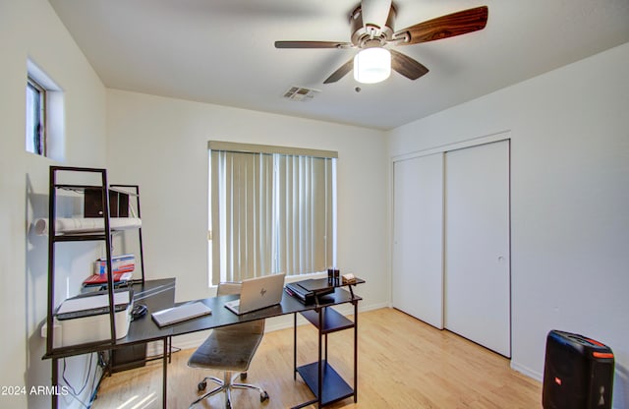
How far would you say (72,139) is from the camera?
6.01 ft

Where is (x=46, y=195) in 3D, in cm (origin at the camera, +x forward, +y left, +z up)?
(149, 145, 5)

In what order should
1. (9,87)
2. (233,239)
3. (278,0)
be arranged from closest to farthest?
(9,87) < (278,0) < (233,239)

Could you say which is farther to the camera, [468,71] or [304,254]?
[304,254]

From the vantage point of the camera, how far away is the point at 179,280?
288 centimetres

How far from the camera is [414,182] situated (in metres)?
3.72

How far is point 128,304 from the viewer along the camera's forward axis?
1505 millimetres

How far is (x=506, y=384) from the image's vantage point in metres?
2.30

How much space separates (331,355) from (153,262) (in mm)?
2005

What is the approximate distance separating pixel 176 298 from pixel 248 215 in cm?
113

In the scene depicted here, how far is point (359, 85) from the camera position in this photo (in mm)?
2547

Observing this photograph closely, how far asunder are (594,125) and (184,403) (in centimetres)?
372

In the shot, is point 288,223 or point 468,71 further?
point 288,223

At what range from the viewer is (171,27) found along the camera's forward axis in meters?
1.72

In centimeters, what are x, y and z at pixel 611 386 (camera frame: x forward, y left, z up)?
(173, -186, -114)

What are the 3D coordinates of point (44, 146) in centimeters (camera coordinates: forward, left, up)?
(166, 162, 35)

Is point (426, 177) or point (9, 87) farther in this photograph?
point (426, 177)

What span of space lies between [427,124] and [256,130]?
213 centimetres

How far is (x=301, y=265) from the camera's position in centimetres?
351

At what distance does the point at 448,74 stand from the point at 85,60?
9.39 ft

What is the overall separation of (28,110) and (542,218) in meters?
3.68

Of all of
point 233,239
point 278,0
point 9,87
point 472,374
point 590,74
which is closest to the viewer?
point 9,87

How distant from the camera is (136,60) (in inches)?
83.0
